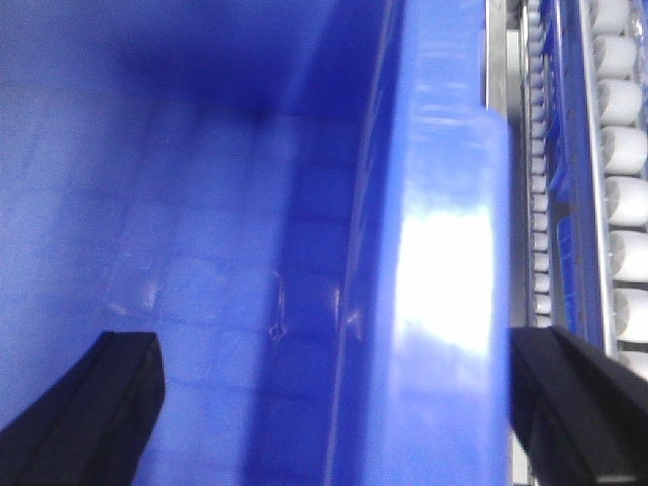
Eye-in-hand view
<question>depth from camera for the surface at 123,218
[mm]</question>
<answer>~274 mm.</answer>
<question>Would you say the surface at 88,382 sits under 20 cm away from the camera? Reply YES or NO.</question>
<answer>YES.</answer>
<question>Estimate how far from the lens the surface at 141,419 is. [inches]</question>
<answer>~4.0 in.</answer>
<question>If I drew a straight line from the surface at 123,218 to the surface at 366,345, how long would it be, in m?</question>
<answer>~0.217 m.</answer>
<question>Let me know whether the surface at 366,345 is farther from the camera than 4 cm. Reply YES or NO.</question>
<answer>YES.</answer>
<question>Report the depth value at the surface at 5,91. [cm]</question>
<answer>~29.1 cm.</answer>
